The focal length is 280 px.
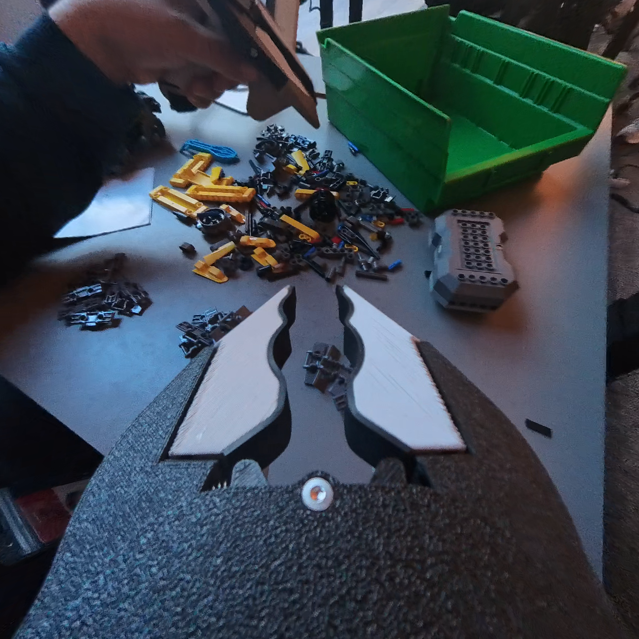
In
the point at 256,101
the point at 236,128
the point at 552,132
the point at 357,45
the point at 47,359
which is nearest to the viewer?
the point at 47,359

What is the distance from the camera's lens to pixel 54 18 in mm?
209

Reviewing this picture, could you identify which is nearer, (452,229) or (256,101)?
(452,229)

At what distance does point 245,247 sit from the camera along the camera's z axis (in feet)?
0.99

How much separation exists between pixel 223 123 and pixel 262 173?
7.13 inches

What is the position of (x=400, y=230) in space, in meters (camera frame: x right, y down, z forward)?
(0.091, -0.101, 0.309)

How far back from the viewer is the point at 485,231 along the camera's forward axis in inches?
9.73

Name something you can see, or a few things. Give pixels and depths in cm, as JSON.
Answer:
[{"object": "sleeve", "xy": [44, 130], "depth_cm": 23.3}, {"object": "grey studded block", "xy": [472, 259], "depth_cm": 23.3}, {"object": "grey table", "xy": [489, 362], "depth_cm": 22.4}]

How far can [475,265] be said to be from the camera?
23.0 cm

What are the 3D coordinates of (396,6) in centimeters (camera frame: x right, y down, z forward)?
(76.5, -310.7, 269.5)

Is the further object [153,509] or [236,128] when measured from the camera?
[236,128]

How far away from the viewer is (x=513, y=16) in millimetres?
1460

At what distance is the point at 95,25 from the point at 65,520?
1.412 ft

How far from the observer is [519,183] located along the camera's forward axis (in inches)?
13.41

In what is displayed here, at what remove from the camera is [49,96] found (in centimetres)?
22.5

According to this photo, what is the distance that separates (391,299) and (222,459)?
0.736ft

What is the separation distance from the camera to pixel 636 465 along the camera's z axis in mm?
756

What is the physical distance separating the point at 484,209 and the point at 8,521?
0.55 meters
